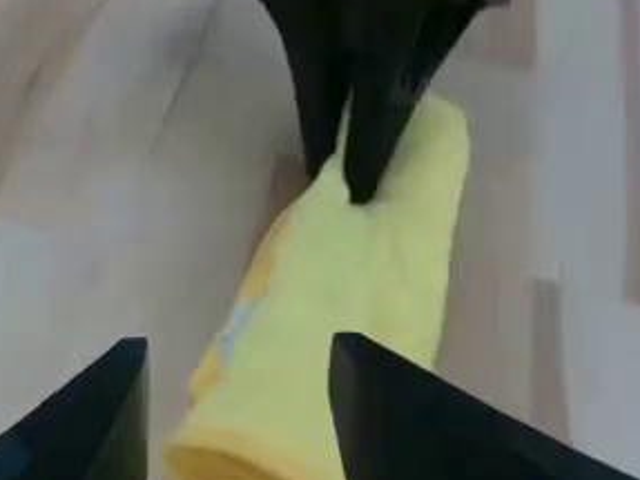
farthest of the spot at column 398, row 65 and the spot at column 76, row 65: the spot at column 76, row 65
depth reading for the spot at column 420, row 81: 23.5 centimetres
the spot at column 192, row 164 camera depth: 26.1 centimetres
depth reading for the spot at column 415, row 398: 8.5 centimetres
depth of the spot at column 27, row 202: 23.7 centimetres
depth reading for the spot at column 340, row 159: 24.6 centimetres
straight-line distance the spot at column 27, row 202 to the spot at column 398, row 65: 12.9 centimetres
